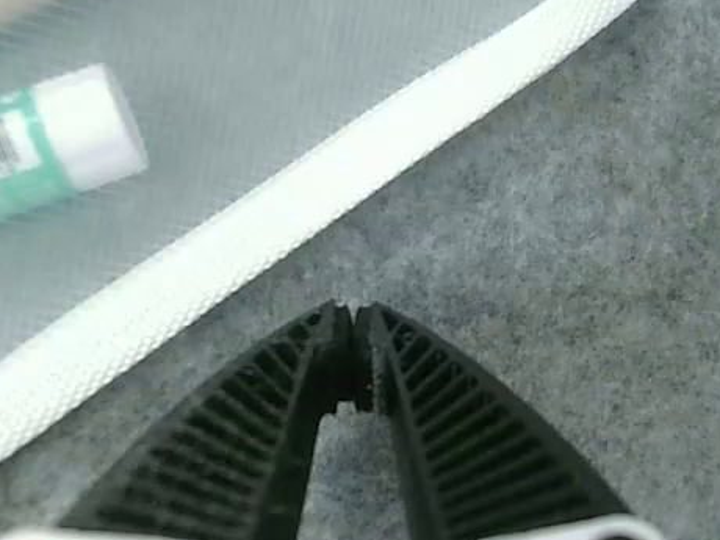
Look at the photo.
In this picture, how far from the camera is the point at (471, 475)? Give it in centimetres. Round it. Roughly 9 centimetres.
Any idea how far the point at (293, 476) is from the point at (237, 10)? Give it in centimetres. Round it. I'd say 9 centimetres.
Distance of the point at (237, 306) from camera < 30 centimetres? Yes
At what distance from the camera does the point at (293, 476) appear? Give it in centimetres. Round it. It's about 10 centimetres away.
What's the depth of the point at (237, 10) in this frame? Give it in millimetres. Roughly 142 millimetres from the viewpoint.
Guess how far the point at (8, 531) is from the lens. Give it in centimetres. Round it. Looks like 13 centimetres.
